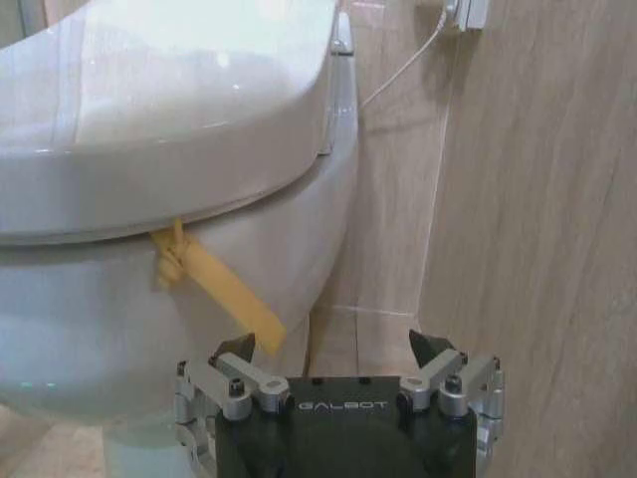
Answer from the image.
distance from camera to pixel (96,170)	7.5 in
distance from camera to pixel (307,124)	12.5 in
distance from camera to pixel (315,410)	4.8 in
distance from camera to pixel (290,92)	11.4 in
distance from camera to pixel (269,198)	11.5 in
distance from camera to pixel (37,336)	8.5 in
